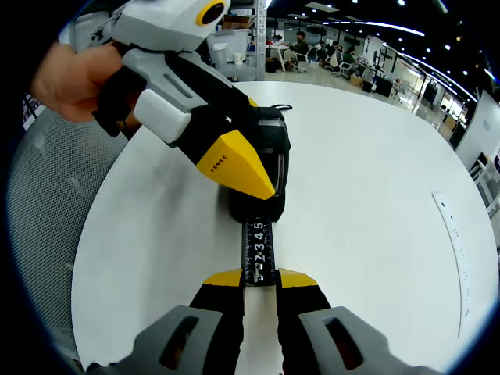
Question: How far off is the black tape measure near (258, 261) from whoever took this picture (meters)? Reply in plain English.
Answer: The camera sees the black tape measure near (258, 261) at a depth of 0.114 meters.

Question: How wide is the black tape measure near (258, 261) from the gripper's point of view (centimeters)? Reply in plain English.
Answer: The width across the black tape measure near (258, 261) works out to 2.4 centimeters.

